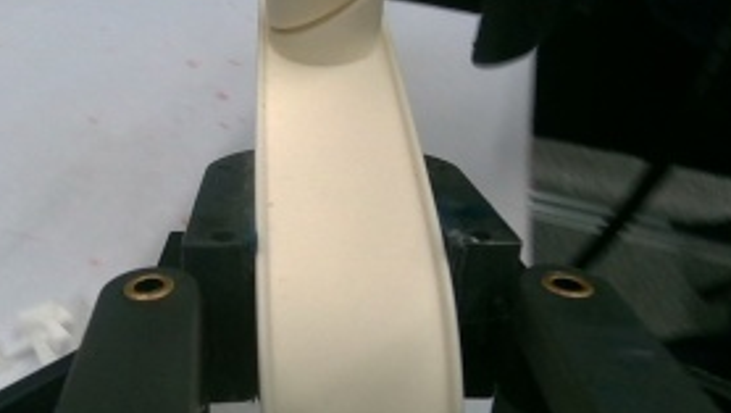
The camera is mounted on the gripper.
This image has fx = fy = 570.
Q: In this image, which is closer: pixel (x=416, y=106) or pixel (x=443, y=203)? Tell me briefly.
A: Pretty sure it's pixel (x=443, y=203).
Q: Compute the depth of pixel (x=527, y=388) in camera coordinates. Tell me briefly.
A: Looks like 7.7 centimetres.
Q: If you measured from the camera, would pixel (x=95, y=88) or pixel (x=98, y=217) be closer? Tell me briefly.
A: It's pixel (x=98, y=217).
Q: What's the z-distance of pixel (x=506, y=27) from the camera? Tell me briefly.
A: Approximately 11.8 centimetres.
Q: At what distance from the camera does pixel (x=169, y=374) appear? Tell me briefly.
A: Roughly 5.9 centimetres from the viewpoint.
